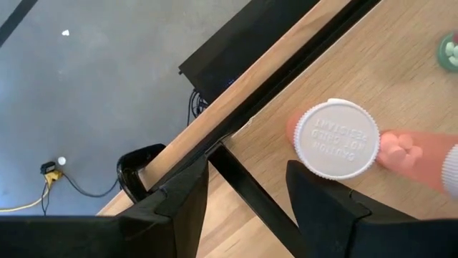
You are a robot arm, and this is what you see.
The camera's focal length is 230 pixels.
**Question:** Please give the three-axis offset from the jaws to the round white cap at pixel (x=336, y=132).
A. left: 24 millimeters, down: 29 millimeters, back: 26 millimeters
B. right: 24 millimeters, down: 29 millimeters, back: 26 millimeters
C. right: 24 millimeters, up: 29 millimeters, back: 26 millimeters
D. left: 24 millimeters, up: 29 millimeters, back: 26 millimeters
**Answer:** C.

